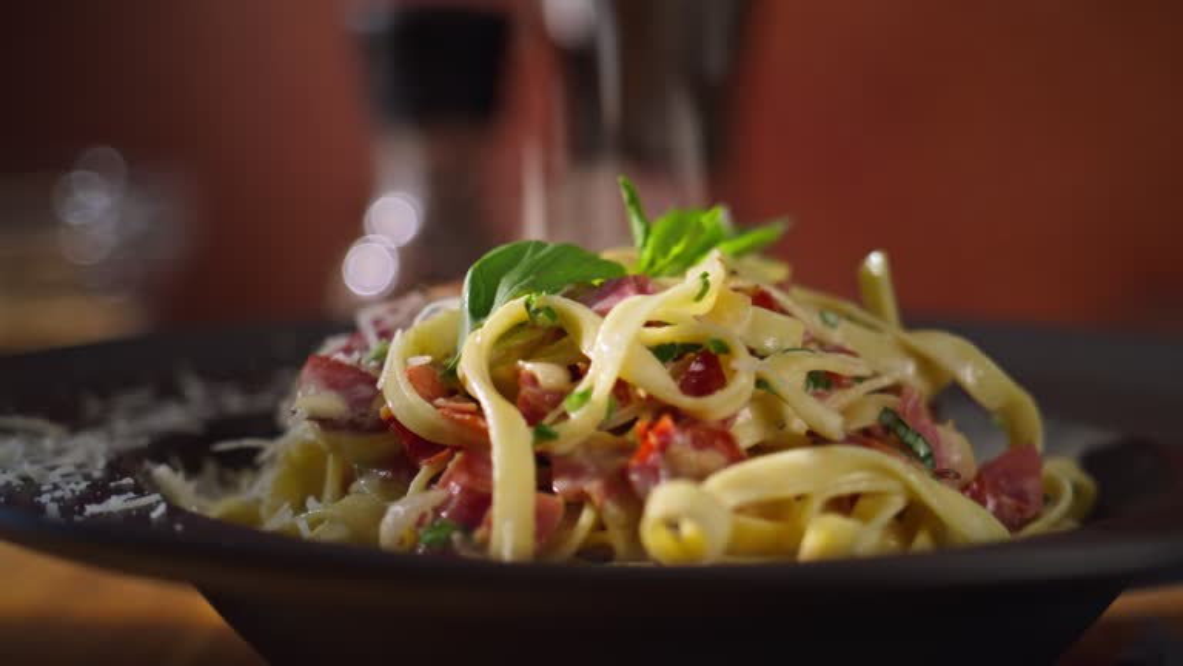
Depth of the pasta dish located at 646,418 from the viewer? Answer in a sentence.

Looking through the camera, the pasta dish located at 646,418 is about 36.1 cm away.

I need to know: is the surface at 338,427 nearer the camera than the surface at 103,537 is? Yes or no?

no

If I'm looking through this camera, how far away is the basil leaf located at 526,276? Answer in a sentence.

In camera coordinates, the basil leaf located at 526,276 has a depth of 37.5 cm.

Could you check if the green herb garnish located at 687,236 is closer to the camera than 70 cm? Yes or no?

yes

What is the depth value of the surface at 720,306? Answer in a sentence.

Looking through the camera, the surface at 720,306 is about 38.1 cm away.

What's the camera depth reading for the surface at 549,406? Answer in a sentence.

The camera is separated from the surface at 549,406 by 36.5 cm.

